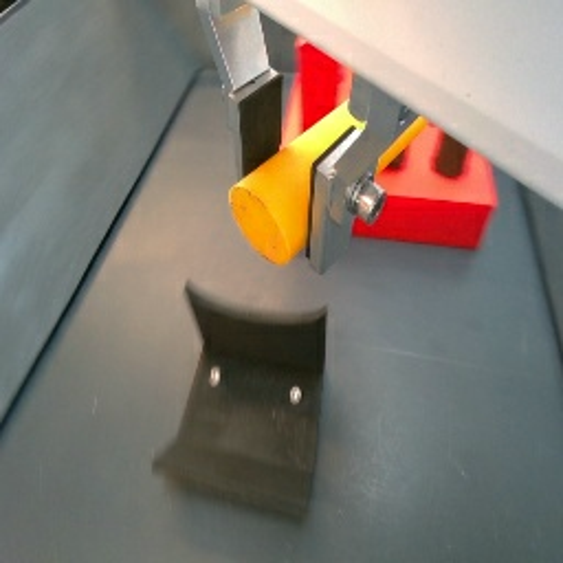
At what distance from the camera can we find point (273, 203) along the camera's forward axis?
0.123 metres

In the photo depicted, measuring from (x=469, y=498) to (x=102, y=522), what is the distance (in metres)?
0.291

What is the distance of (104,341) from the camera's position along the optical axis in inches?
14.12

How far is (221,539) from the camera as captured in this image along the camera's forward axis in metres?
0.263

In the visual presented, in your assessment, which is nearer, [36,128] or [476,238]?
[476,238]

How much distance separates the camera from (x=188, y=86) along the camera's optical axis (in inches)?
23.33

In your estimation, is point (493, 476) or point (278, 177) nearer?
point (278, 177)

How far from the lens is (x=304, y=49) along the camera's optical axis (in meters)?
0.323

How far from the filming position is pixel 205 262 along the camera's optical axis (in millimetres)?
400

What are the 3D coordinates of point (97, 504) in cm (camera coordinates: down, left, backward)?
(13.9, 14.7, -28.2)

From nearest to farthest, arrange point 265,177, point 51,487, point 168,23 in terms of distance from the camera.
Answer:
point 265,177 < point 51,487 < point 168,23

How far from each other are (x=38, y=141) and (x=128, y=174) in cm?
10.4

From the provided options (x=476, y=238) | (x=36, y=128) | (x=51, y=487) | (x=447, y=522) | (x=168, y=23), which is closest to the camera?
(x=447, y=522)

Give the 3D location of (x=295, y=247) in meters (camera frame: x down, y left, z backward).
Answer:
(-0.009, -0.008, -0.127)

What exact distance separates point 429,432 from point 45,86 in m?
0.527

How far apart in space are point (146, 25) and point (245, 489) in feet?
1.880

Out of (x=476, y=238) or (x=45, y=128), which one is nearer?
(x=476, y=238)

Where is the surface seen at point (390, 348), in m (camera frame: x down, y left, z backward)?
(0.048, -0.110, -0.328)

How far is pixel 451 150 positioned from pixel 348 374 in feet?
0.658

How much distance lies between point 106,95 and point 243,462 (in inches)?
16.86

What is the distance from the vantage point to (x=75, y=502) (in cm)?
28.4

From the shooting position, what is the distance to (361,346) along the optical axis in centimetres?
33.2

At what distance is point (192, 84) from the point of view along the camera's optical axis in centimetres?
60.3
